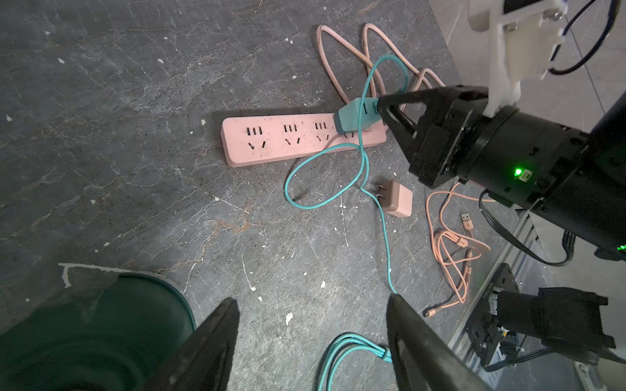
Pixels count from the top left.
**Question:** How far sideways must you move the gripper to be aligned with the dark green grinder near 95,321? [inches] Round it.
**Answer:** 4 to the left

